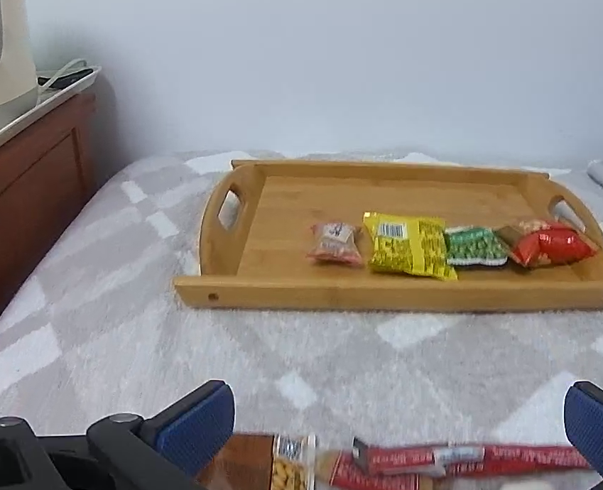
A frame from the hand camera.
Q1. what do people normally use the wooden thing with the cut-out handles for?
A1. it's normally used for carrying food and drinks around.

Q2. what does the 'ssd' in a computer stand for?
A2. solid state drive

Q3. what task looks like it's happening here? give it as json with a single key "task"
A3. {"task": "moving snack packets between the bed and the wooden tray"}

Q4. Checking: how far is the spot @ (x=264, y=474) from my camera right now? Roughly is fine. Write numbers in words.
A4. eleven inches

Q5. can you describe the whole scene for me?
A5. a wooden tray sits on a grey and white patterned cover, with a few small colourful packets inside it. more packaged items lie in front near the dark and blue gripper fingers. there's a pale wall behind and a reddish-brown piece of furniture on the left.

